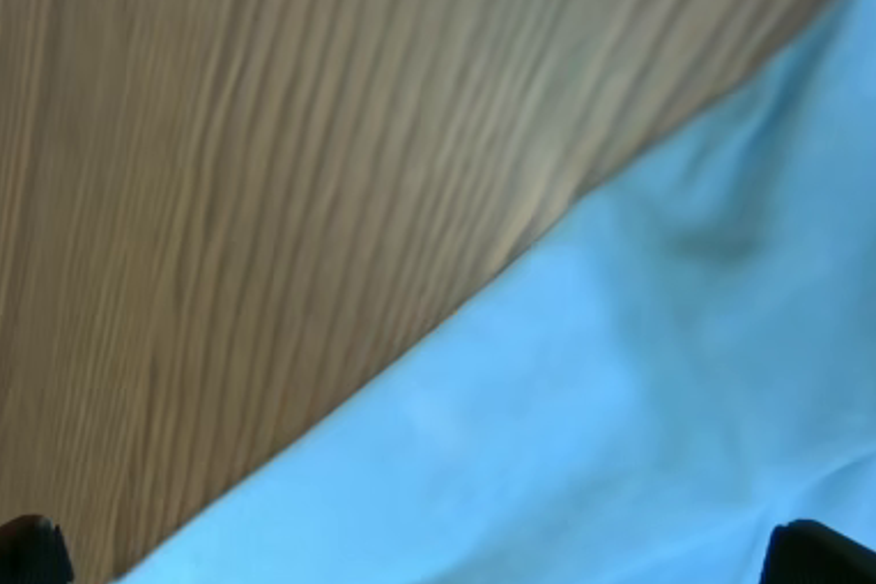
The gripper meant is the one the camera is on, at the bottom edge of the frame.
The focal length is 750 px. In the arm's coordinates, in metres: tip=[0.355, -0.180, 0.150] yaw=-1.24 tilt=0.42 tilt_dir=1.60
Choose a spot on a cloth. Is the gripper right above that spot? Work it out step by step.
Cloth: at (720, 371)
Spot straight below the gripper: (615, 256)
Offset right in the picture ≈ 0.035 m
Offset up in the picture ≈ -0.032 m
Picture right, in the arm's axes = (cos(yaw), sin(yaw)) = (cos(-1.24), sin(-1.24)) = (0.325, -0.946)
Picture up, in the arm's axes = (-sin(yaw), cos(yaw)) = (0.946, 0.325)
Move = offset right · picture right + offset up · picture up = 0.035 · (0.325, -0.946) + (-0.032) · (0.946, 0.325) = (-0.019, -0.044) m
Goal = tip + move = (0.355, -0.180) + (-0.019, -0.044) = (0.336, -0.224) m
Distance to move = √((-0.019)² + (-0.044)²) = 0.048 m
Lined up (within 0.02 m)? 0.048 ≥ 0.02, so no
